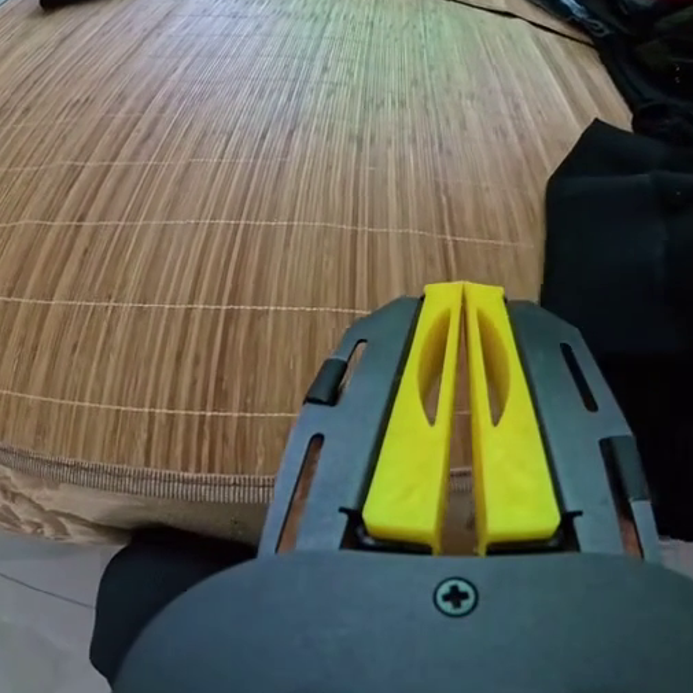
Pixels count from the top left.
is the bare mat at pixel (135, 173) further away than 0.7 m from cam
No
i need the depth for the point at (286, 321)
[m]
0.282 m
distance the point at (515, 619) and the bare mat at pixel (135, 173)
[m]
0.421 m
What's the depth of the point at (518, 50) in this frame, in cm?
50.0 cm
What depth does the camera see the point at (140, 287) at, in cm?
28.8 cm
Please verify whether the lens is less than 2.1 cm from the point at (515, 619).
No
